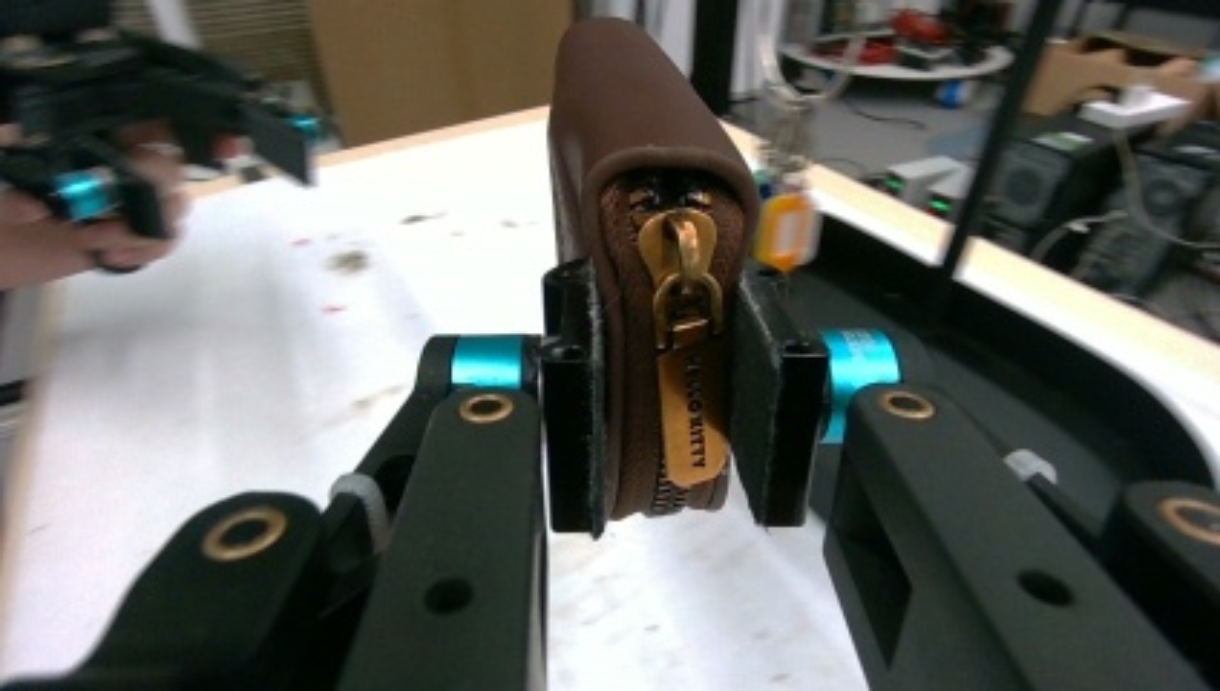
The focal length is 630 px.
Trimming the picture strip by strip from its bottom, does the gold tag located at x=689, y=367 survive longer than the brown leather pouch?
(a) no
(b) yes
a
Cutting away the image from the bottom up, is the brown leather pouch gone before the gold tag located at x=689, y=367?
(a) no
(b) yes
a
